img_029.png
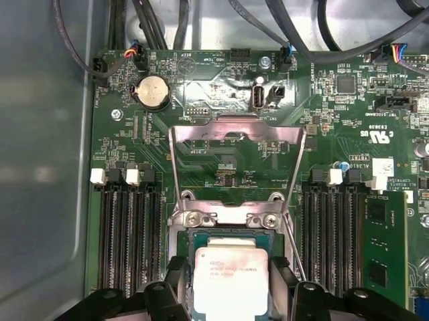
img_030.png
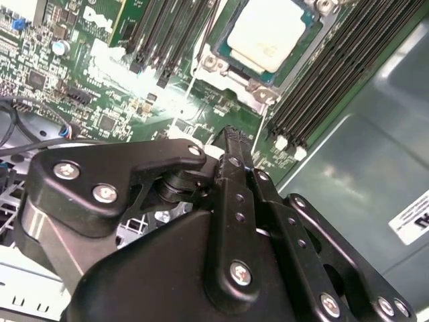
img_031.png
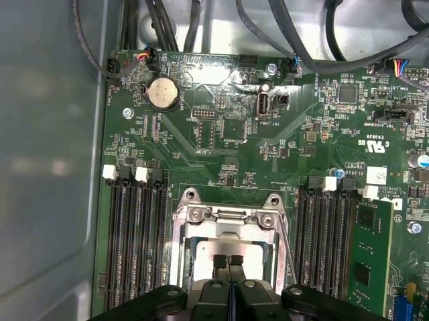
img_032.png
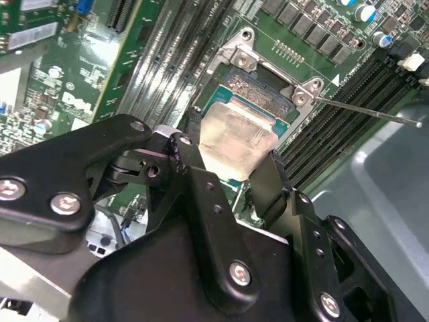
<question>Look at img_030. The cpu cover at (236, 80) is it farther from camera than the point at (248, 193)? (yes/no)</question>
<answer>yes</answer>
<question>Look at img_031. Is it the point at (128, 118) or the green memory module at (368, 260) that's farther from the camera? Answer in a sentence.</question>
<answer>My answer is the point at (128, 118).</answer>
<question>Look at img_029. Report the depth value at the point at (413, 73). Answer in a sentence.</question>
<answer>I'd estimate 6.6 inches.</answer>
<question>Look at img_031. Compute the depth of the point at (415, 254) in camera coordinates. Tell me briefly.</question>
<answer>Looks like 6.8 inches.</answer>
